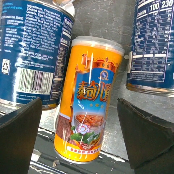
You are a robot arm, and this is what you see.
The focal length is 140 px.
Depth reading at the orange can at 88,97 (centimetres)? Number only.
15.4
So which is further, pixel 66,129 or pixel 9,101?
pixel 66,129
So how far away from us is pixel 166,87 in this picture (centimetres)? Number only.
12.9
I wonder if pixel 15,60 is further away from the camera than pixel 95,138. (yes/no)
No
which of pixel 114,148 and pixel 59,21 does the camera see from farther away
pixel 114,148
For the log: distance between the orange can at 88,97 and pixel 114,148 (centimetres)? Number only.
11.8
